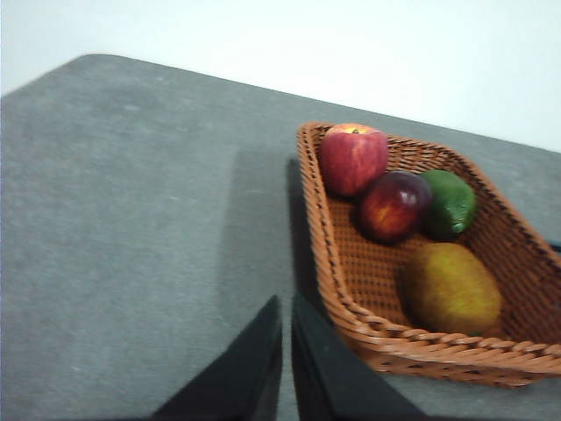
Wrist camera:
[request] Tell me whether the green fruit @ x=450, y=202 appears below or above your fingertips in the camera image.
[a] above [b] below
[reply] a
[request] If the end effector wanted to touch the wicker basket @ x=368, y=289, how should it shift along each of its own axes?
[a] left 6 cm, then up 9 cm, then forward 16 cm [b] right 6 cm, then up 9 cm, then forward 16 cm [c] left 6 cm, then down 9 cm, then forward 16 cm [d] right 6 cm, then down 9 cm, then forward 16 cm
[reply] d
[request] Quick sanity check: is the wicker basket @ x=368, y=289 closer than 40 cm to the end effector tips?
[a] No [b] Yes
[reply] b
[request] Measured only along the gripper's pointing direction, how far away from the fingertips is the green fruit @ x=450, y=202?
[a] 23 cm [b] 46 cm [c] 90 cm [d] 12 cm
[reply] a
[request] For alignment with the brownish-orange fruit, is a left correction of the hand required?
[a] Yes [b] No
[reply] b
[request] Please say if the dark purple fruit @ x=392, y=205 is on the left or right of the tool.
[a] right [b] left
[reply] a
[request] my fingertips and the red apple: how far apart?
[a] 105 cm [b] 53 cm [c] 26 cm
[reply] c
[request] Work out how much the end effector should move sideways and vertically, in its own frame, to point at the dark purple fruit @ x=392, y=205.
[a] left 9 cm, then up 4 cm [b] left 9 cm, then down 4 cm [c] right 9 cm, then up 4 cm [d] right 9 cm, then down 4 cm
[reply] d
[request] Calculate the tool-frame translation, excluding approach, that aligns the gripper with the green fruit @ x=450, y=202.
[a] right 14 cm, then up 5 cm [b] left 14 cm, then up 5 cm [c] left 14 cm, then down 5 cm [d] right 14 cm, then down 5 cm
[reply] d
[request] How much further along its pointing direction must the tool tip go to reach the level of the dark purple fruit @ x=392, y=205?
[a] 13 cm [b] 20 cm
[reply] b
